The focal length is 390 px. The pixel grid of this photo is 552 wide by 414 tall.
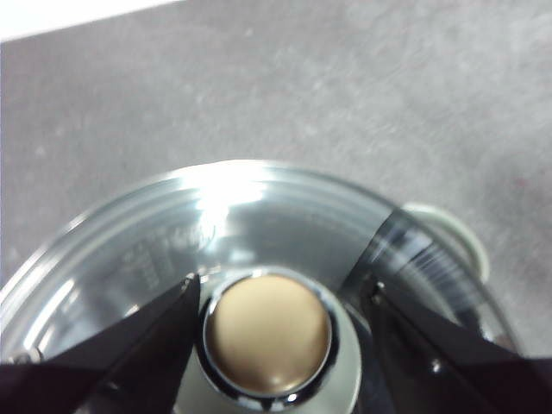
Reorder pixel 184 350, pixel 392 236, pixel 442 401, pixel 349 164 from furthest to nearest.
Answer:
pixel 349 164 > pixel 392 236 > pixel 184 350 > pixel 442 401

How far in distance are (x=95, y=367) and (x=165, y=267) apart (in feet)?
0.515

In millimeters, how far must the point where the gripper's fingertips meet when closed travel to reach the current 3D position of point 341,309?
39

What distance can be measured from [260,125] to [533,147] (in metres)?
0.326

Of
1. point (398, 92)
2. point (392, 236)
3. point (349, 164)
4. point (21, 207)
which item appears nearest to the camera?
point (392, 236)

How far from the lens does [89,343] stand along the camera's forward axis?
0.087 m

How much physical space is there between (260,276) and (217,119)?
35.0 cm

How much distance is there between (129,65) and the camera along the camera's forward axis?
500 mm

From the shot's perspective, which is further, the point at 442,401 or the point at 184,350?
the point at 184,350

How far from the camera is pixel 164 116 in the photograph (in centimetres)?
45.2

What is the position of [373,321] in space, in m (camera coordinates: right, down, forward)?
(0.029, 0.036, 0.125)

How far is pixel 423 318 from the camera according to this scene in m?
0.097

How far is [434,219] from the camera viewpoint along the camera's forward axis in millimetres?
247

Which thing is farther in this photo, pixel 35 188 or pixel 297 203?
pixel 35 188

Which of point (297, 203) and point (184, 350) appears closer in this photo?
point (184, 350)

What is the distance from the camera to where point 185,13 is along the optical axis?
1.911ft

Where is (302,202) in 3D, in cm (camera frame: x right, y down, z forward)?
(1.2, -0.3, 24.4)

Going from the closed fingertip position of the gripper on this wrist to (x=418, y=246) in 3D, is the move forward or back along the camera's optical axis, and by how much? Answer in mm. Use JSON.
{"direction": "forward", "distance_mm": 85}

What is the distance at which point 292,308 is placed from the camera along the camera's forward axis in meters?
0.129

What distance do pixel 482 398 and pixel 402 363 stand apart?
3.5cm

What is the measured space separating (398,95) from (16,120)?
0.451 meters

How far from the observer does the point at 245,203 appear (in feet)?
0.800

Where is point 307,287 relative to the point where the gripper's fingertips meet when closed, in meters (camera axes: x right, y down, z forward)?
(0.009, 0.001, 0.002)

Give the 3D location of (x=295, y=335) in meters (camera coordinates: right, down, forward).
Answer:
(0.004, 0.040, 0.123)

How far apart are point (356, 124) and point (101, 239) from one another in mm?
339

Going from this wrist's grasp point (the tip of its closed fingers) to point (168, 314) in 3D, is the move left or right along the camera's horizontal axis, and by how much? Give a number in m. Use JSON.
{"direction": "left", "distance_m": 0.030}

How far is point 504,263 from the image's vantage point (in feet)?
1.219
